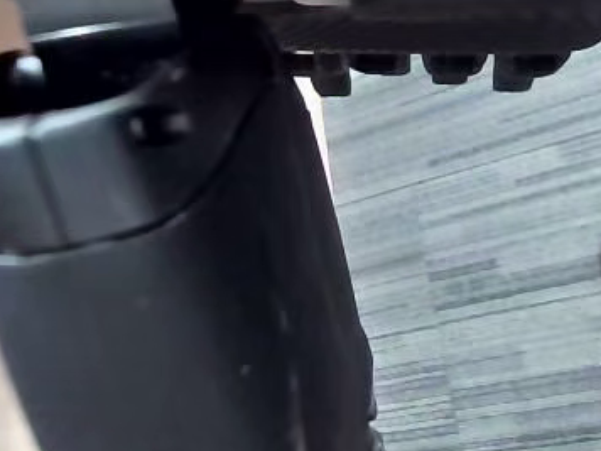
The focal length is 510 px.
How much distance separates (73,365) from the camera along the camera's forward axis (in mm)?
59

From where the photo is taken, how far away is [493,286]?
59.1 centimetres

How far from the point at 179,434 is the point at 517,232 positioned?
0.589m

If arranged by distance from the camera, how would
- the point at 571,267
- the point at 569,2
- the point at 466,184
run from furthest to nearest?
1. the point at 466,184
2. the point at 571,267
3. the point at 569,2

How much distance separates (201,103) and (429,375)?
621 mm

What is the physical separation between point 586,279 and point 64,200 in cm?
59.7

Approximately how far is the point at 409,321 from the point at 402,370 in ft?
0.195

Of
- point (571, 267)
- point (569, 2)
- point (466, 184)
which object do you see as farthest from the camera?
point (466, 184)

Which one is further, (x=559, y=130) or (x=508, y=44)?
(x=559, y=130)

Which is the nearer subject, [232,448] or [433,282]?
[232,448]

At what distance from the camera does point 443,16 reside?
2.42 inches

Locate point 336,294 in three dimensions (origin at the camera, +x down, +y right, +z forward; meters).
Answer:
(0.011, 0.006, 0.082)

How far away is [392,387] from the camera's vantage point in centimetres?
64.1

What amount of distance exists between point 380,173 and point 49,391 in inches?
25.88

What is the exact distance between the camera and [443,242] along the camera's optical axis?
2.076ft

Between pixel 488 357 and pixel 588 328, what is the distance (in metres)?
0.116

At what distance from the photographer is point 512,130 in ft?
1.985

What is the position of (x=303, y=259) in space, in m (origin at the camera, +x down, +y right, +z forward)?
(0.004, 0.000, 0.068)

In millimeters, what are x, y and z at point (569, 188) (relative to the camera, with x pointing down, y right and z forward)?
(-42, 315, 558)

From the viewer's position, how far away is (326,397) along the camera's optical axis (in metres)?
0.075

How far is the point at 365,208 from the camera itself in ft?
2.301

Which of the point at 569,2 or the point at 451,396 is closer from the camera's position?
the point at 569,2

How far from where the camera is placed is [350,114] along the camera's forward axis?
0.741m
